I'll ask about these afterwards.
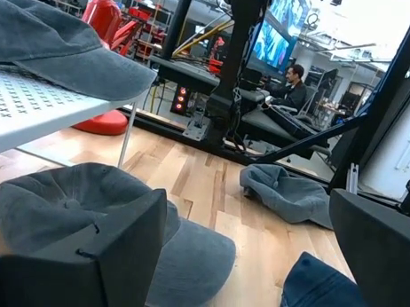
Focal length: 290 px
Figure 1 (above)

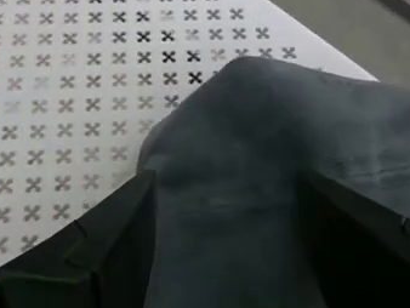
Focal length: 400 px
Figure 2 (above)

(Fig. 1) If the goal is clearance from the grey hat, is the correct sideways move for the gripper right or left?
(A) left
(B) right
B
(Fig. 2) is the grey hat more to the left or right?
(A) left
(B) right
B
